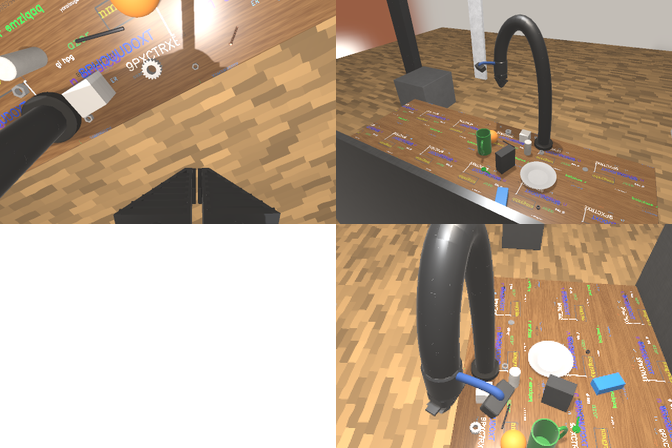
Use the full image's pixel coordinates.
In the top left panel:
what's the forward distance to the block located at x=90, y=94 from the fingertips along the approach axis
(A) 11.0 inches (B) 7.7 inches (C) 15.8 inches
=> B
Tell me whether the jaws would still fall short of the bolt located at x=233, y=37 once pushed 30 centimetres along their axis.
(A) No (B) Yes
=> A
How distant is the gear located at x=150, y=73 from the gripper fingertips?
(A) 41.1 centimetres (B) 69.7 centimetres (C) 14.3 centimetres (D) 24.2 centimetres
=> D
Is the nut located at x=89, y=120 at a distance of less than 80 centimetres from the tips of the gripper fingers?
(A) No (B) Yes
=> B
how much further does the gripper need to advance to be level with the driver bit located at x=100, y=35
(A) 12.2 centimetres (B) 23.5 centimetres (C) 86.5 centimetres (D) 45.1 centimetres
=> B
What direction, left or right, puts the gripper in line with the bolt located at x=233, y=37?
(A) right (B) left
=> A
